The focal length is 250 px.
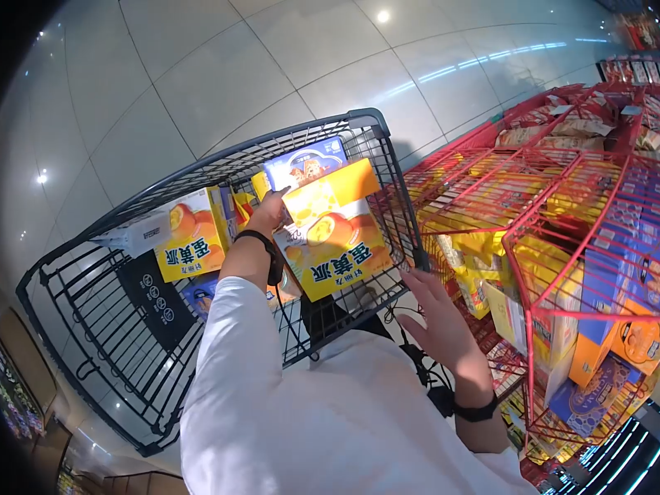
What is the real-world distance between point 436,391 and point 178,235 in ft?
2.233

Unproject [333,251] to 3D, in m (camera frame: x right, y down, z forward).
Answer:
(0.010, 0.011, 0.620)

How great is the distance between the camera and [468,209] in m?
0.545

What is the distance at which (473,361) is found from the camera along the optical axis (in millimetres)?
286

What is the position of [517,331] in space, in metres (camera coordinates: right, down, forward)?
(0.289, 0.130, 0.299)

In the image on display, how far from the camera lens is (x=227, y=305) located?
0.303 m

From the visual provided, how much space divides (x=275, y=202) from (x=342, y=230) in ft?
0.584

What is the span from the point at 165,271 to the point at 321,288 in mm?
452

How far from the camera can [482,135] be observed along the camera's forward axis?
1099mm

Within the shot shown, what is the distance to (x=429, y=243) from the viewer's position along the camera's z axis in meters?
0.967

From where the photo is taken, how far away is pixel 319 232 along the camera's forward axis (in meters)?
0.599

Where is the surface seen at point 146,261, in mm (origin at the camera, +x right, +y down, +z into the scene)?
(-514, 33, 571)

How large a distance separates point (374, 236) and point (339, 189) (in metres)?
0.185

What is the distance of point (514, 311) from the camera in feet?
0.933

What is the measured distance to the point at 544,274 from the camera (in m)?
0.307

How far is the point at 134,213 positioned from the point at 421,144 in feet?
4.424

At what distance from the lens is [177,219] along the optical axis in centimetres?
57.2

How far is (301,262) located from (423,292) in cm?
33.6
